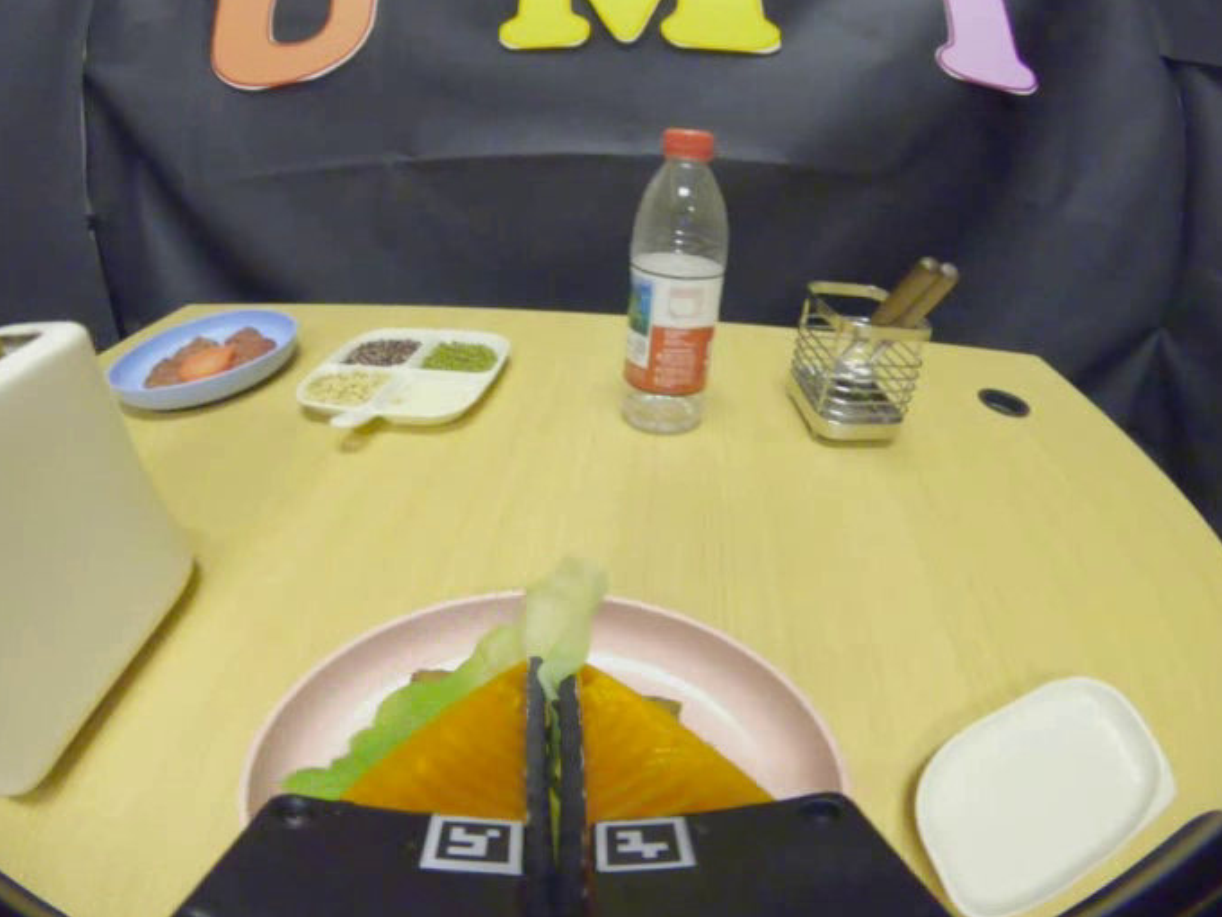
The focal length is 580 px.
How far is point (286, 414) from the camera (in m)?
0.430
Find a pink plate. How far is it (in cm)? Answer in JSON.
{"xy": [664, 653], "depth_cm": 21.8}
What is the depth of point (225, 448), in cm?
37.9
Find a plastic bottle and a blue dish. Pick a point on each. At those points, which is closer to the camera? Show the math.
Plastic bottle: pixel (678, 249), depth: about 35.0 cm
Blue dish: pixel (128, 374), depth: about 45.7 cm
Comparison: 35.0 < 45.7
Closer to the camera: plastic bottle
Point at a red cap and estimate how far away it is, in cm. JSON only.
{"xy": [687, 144], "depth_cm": 32.1}
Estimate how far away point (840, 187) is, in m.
0.638
